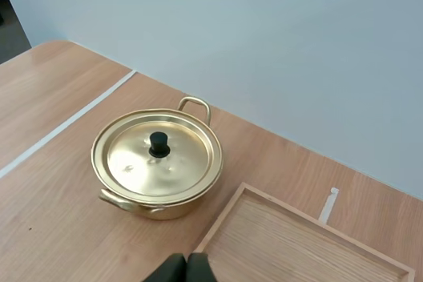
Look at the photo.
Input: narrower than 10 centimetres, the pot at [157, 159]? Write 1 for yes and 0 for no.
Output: 0
